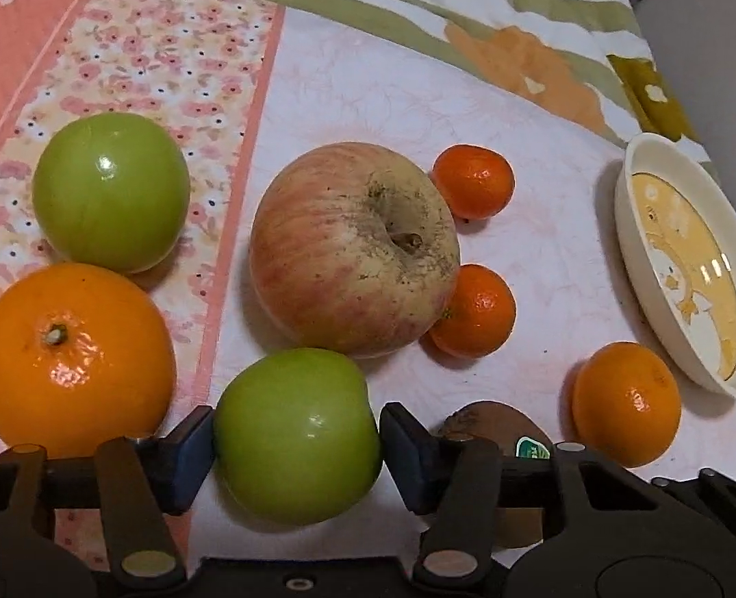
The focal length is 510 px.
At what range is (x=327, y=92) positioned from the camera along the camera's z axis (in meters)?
0.25

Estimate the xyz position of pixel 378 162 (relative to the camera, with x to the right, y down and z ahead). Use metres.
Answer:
(0.004, -0.043, 0.157)

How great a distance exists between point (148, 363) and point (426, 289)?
84mm

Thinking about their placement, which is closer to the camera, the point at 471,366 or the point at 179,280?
the point at 179,280

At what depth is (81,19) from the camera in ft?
0.67

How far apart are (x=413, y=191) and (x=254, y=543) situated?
0.421 feet

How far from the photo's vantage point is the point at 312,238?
14.1cm

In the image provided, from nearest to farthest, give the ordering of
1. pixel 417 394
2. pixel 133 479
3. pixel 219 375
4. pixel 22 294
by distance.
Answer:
pixel 133 479 → pixel 22 294 → pixel 219 375 → pixel 417 394

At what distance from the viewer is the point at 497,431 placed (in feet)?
0.55

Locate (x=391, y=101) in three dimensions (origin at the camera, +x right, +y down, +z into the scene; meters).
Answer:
(0.015, -0.107, 0.263)

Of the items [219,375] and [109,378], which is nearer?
[109,378]

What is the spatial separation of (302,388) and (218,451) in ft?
0.10

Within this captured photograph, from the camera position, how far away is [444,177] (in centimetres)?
23.0

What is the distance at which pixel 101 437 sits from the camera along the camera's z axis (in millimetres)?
119

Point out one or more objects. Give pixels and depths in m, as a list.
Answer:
- big red apple [354, 251]: 0.141 m
- green apple [296, 435]: 0.122 m

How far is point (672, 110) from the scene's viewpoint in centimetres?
80.2

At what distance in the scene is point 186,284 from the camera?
179 millimetres

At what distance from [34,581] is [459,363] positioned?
7.36 inches
